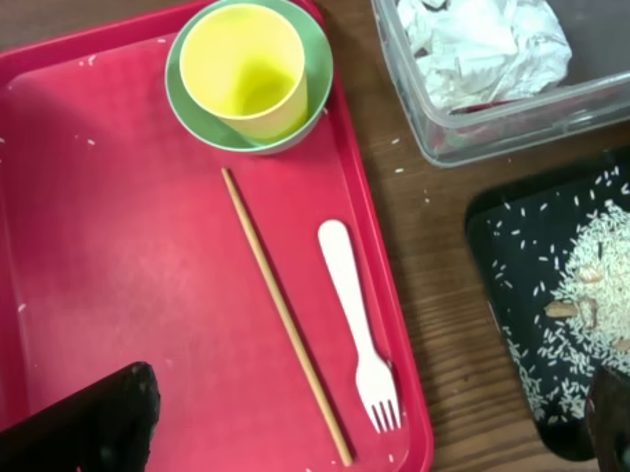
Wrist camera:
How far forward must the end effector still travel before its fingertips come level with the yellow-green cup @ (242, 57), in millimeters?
The fingertips would come level with the yellow-green cup @ (242, 57) after a forward move of 257 mm.
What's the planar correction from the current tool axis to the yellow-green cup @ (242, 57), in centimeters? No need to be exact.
The sideways and vertical offset from the gripper's axis to the yellow-green cup @ (242, 57) is 9 cm to the left and 5 cm up.
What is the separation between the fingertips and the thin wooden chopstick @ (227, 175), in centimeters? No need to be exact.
The Euclidean distance from the gripper fingertips to the thin wooden chopstick @ (227, 175) is 29 cm.
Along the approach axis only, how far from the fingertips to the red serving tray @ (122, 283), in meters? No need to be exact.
The gripper's remaining advance to be level with the red serving tray @ (122, 283) is 0.22 m.
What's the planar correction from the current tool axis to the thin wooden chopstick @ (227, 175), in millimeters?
Aligning the claw with the thin wooden chopstick @ (227, 175) in the gripper's frame takes 114 mm to the left and 41 mm down.
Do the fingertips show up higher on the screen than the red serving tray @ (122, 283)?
No.
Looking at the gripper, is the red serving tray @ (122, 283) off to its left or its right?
The red serving tray @ (122, 283) is positioned to the gripper's left.
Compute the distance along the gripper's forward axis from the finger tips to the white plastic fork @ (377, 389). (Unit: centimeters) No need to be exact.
Along the tool axis, the white plastic fork @ (377, 389) sits beyond the tool tip by 17 cm.
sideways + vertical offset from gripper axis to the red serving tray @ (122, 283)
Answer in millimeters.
In the end effector's frame, pointing the fingers straight at the red serving tray @ (122, 283) calls for a shift of 193 mm to the left and 114 mm down.
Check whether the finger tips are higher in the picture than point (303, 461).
Yes.
